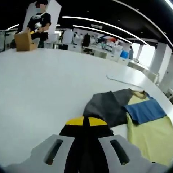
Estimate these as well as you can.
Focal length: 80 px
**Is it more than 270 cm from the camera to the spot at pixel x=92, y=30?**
yes

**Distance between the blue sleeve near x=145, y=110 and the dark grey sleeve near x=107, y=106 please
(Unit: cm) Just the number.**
18.9

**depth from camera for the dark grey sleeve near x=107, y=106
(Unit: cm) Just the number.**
21.8

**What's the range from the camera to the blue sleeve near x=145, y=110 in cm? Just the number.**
23.8

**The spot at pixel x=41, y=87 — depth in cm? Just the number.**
23.2

